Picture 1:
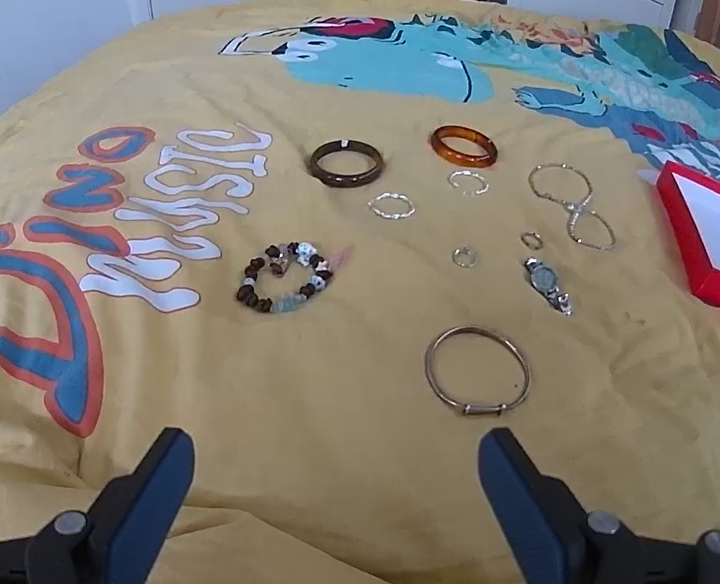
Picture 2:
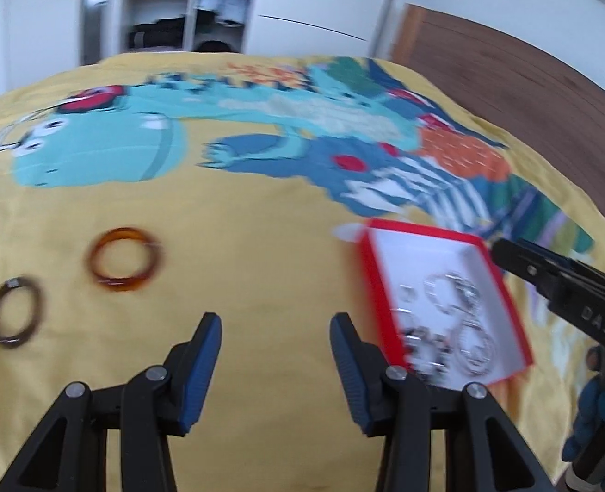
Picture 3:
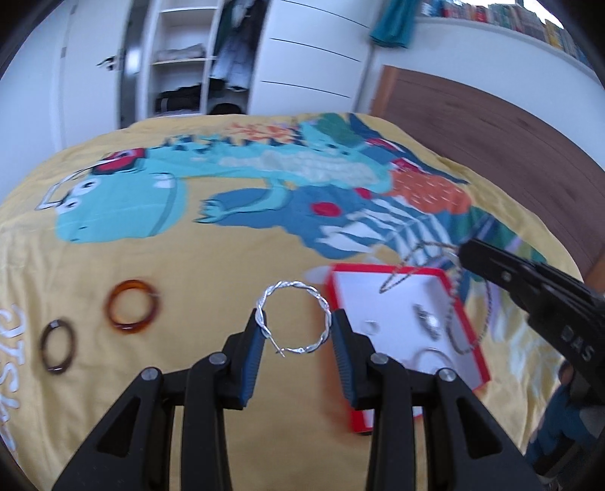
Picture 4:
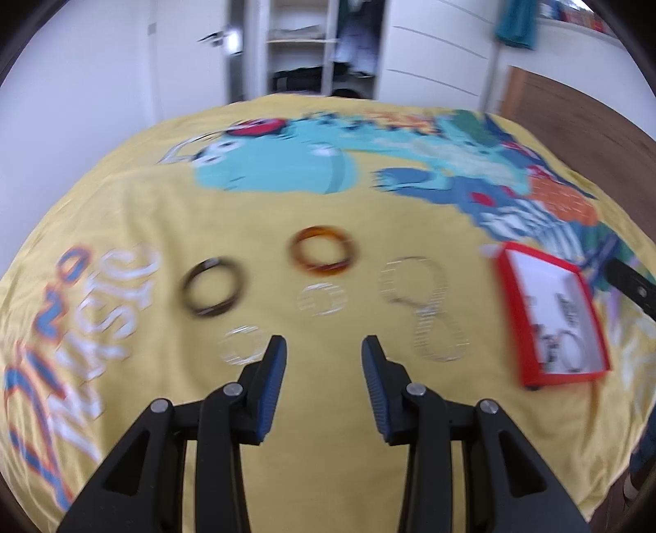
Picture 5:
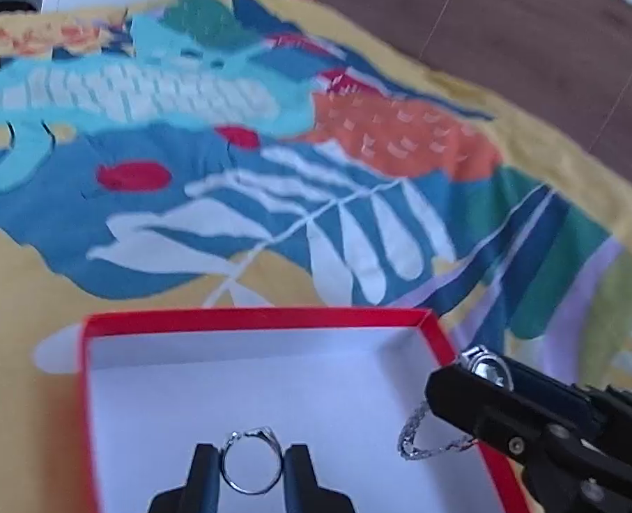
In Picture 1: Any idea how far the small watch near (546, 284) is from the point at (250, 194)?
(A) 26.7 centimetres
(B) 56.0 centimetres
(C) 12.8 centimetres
A
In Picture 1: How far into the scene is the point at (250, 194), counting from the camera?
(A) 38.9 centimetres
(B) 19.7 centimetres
A
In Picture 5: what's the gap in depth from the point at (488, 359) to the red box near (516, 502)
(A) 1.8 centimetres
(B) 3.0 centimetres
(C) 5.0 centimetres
C
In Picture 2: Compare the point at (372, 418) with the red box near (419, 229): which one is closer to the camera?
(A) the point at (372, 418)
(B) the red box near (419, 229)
A
